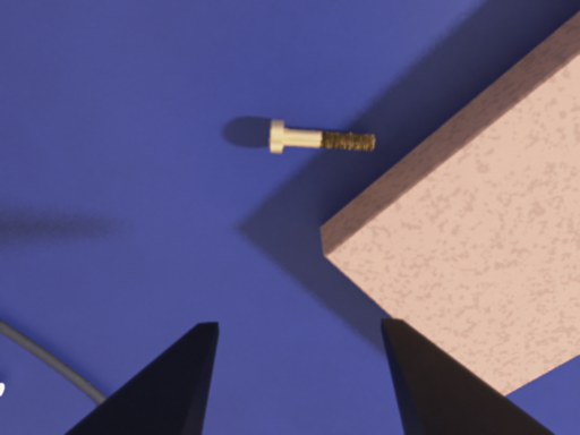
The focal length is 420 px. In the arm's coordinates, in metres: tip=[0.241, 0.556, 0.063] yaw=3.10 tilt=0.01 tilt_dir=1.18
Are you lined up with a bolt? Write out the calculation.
Bolt: pixel (316, 138)
Where the gripper would land: (297, 222)
Gap right in the image ≈ 0.006 m
Gap up in the image ≈ 0.036 m
Image right, in the arm's axes = (cos(yaw), sin(yaw)) = (cos(3.10), sin(3.10)) = (-0.999, 0.042)
Image up, in the arm's axes = (-sin(yaw), cos(yaw)) = (-0.042, -0.999)
Move = gap right × image right + gap up × image up = 0.006 × (-0.999, 0.042) + 0.036 × (-0.042, -0.999) = (-0.008, -0.036) m
Goal = tip + move = (0.241, 0.556) + (-0.008, -0.036) = (0.233, 0.520) m
Distance to move = √((-0.008)² + (-0.036)²) = 0.037 m
Lined up (within 0.02 m)? 0.037 ≥ 0.02, so no
